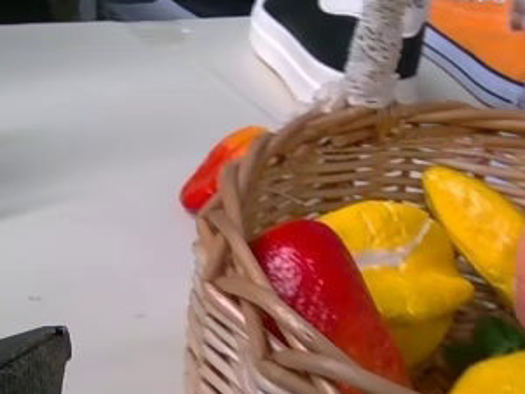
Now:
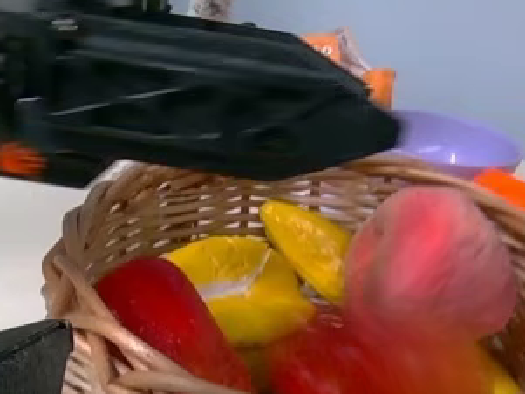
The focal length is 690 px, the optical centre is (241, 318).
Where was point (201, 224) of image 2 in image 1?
[357, 184]
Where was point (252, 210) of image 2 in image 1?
[413, 174]
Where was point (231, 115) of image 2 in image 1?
moved
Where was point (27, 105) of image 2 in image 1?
moved
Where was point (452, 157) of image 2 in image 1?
out of view
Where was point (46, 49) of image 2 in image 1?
moved
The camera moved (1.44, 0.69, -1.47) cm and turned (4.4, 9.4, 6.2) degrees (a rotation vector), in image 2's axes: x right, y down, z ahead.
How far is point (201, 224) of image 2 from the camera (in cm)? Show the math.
Match in image 1: (357, 184)
Lens distortion: small
Corrected for the turn = (357, 184) rotated by (-4.4, -9.4, -6.2) degrees = (230, 234)
Shift in x = 230 - 201 = 29 px
Pixels from centre = 230 - 241 = -11 px
Depth = (focal length × move right - pixels from centre × move ahead) / shift = (690 × 1.44 - (-11) × (-1.47)) / 29 = (993.6 - 16.17) / 29 = 977.43 / 29 = 33.7 cm
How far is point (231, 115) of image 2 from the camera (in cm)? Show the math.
Match in image 1: it moved, so can't triangulate
Depth by eye ≈ 14.4 cm
